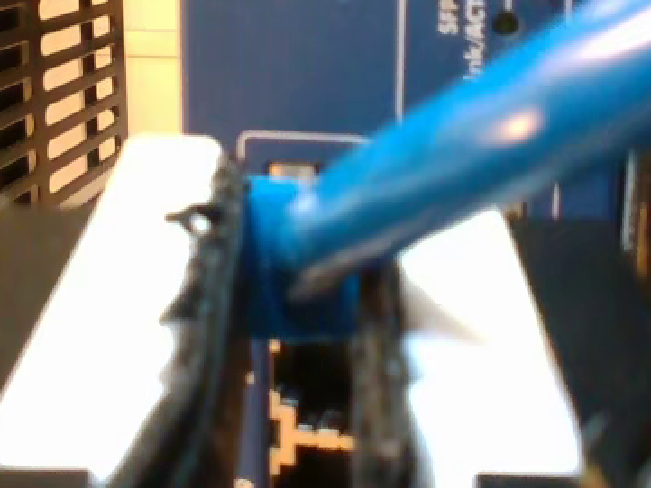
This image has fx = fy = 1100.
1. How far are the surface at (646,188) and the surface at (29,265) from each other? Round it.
2 inches
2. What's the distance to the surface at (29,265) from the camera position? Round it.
3 inches
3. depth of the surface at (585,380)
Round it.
3 inches
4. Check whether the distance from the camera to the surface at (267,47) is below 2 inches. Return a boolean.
false
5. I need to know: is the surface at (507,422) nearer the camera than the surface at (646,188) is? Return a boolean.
true
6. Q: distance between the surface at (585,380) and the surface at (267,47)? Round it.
2 inches
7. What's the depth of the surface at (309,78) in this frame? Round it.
4 inches
